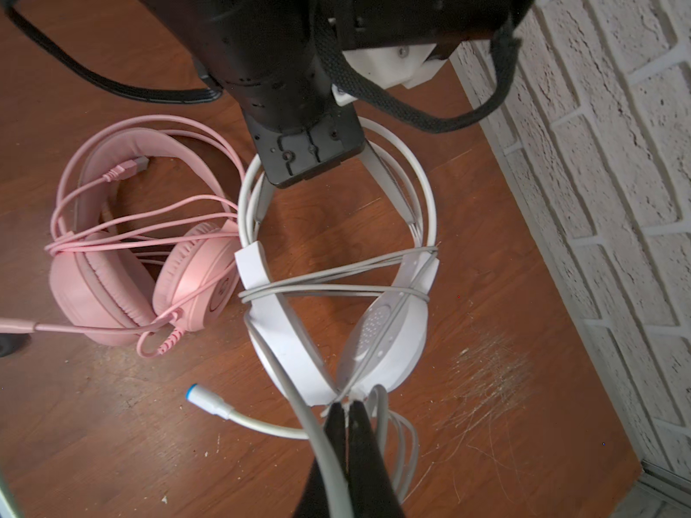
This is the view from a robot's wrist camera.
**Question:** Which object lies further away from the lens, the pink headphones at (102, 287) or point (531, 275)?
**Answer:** Point (531, 275).

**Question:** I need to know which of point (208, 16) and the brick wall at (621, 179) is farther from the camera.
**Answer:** The brick wall at (621, 179).

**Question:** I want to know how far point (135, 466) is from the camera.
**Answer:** Approximately 31.7cm.

